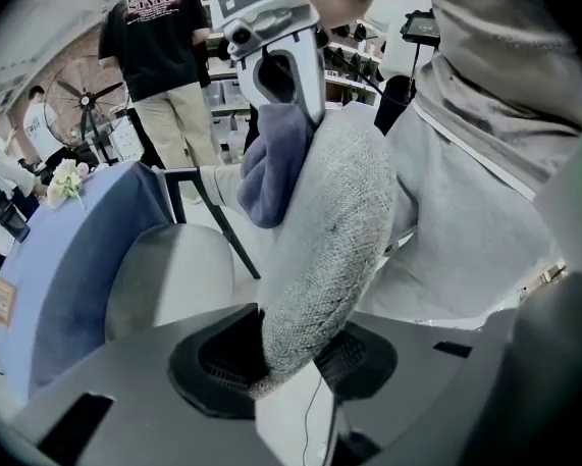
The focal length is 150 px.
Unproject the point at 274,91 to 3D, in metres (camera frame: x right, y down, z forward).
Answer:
(-0.016, -0.160, 0.135)

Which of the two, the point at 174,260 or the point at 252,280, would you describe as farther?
the point at 252,280

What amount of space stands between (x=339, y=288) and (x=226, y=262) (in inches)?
16.73

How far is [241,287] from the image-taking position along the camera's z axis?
32.17 inches

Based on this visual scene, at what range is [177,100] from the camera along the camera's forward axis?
2.418ft

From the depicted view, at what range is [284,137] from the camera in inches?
4.90

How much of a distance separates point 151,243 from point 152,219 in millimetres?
92

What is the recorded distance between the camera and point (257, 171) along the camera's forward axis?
13.4 centimetres

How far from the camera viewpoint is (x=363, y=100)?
175.4 cm

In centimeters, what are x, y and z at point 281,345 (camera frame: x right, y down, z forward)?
(-0.4, 5.4, 6.4)

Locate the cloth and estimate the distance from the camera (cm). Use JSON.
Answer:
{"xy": [274, 166], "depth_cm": 12.2}

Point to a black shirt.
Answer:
(161, 55)

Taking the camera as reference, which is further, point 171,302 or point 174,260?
point 174,260

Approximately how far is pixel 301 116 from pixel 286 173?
0.063 m

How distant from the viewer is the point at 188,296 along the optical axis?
330 millimetres

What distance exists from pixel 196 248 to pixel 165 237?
0.431 ft

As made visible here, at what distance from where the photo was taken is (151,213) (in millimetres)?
411

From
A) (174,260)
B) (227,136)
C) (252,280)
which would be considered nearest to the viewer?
(174,260)

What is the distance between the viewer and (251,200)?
143 millimetres
